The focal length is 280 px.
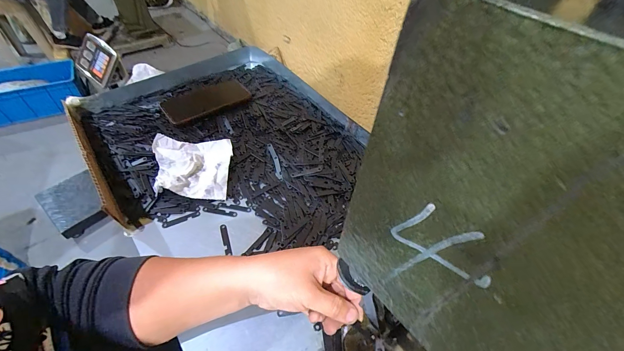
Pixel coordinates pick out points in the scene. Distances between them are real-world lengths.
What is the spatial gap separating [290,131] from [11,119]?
80.49 inches

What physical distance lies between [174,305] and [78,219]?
4.177ft

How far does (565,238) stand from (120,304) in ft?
1.07

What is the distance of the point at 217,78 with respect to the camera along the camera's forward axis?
626 mm

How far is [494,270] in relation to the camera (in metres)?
0.07

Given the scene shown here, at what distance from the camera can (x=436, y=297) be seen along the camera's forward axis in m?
0.10

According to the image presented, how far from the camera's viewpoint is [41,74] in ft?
5.60

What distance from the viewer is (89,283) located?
27.0 centimetres

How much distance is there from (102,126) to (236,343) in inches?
17.34

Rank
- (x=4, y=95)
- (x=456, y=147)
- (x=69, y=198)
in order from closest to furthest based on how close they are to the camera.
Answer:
(x=456, y=147)
(x=69, y=198)
(x=4, y=95)

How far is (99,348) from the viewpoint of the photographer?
0.27 m

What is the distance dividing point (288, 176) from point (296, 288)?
9.07 inches

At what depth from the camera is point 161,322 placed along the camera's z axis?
269 mm

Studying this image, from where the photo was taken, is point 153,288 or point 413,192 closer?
point 413,192

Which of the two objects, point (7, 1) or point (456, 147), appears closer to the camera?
point (456, 147)

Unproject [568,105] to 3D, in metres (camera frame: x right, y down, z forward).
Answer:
(0.042, -0.011, 0.046)

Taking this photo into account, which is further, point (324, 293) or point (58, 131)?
point (58, 131)

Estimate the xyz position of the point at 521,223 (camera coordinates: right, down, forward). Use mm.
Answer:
(45, 10, 61)

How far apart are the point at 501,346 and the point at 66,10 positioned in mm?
2842

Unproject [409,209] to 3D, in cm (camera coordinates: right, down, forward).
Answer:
(3.0, 1.1, 8.7)

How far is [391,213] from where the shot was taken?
0.10 m

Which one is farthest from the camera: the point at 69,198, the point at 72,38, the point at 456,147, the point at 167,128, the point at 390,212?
the point at 72,38

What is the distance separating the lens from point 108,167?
1.482ft
